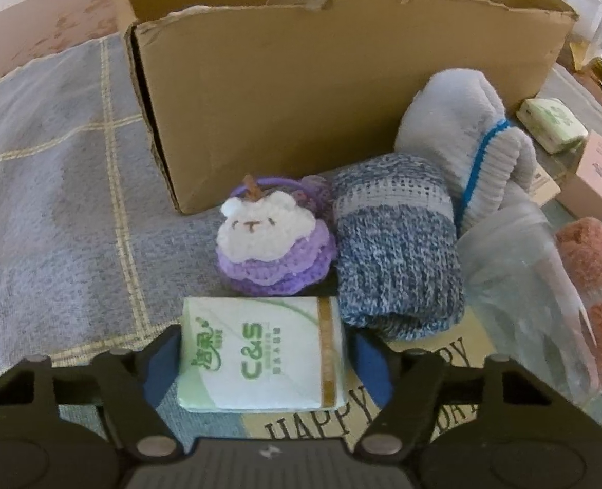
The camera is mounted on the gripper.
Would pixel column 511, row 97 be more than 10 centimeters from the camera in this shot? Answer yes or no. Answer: Yes.
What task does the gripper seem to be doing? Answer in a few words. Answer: Picking up a tissue packet
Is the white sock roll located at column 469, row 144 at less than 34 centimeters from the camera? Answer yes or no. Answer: Yes.
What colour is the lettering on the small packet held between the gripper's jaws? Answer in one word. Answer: Green
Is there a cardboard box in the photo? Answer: Yes, there is a cardboard box at the back.
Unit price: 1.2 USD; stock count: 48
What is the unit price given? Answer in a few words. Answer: 1.2 USD
